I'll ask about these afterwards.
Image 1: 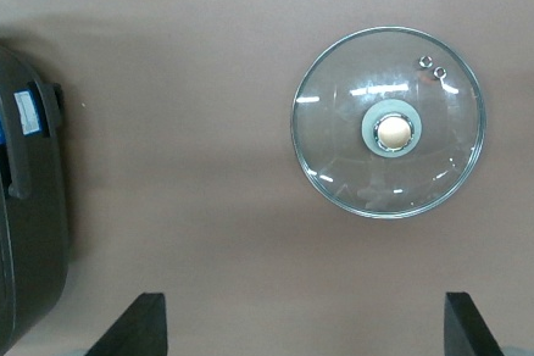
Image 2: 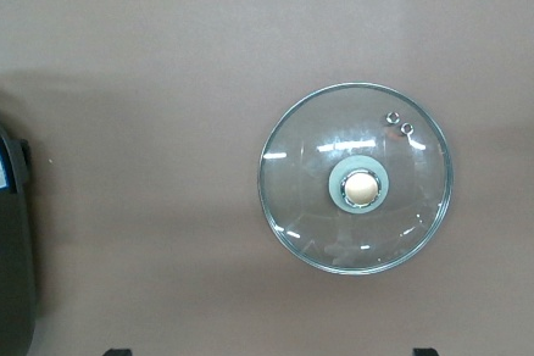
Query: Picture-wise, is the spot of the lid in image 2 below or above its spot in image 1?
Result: below
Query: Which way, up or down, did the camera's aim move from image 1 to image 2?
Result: up
